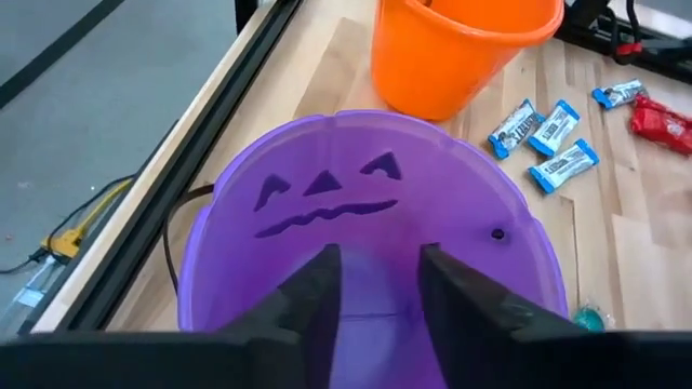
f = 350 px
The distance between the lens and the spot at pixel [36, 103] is 1238mm.
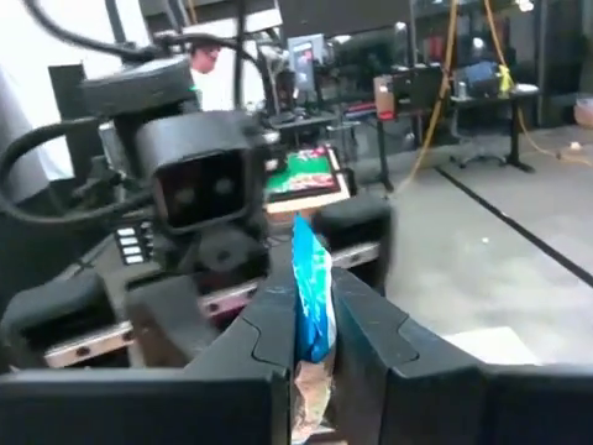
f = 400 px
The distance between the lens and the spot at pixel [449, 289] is 2374mm.
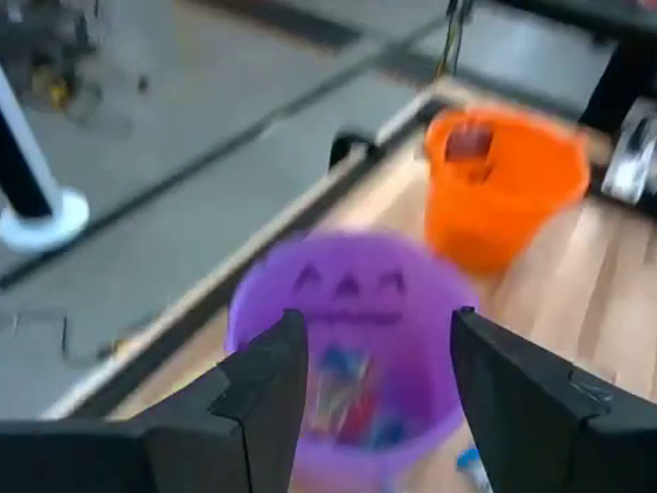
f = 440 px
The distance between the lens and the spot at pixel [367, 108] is 2409mm.
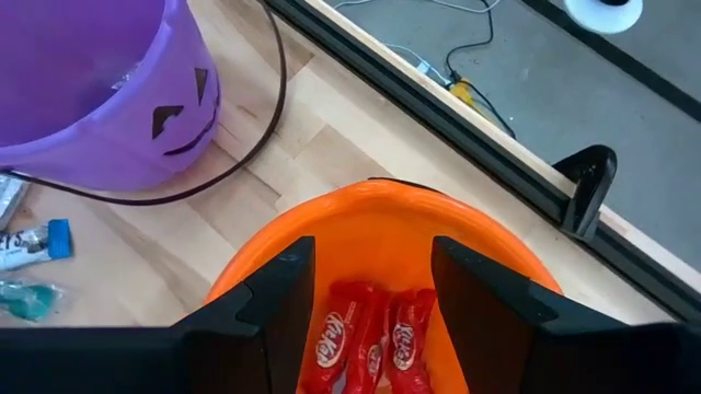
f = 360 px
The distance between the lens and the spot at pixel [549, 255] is 286mm.
